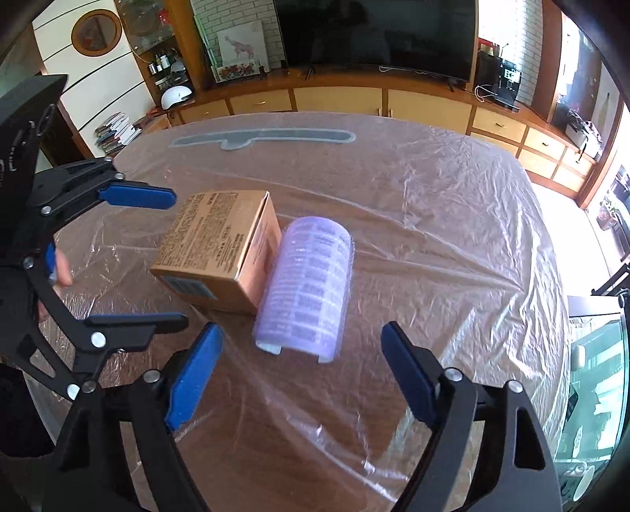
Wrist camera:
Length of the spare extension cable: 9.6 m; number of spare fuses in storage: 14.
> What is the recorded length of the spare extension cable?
The spare extension cable is recorded as 9.6 m long.
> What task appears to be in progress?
Handling items on a covered table with grippers
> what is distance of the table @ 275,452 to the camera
3.8 in
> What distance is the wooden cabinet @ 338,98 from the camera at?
48.7 in
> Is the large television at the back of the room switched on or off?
The television appears to be switched off, as its screen is dark.
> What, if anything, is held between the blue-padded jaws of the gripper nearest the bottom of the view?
Nothing is held between those jaws.
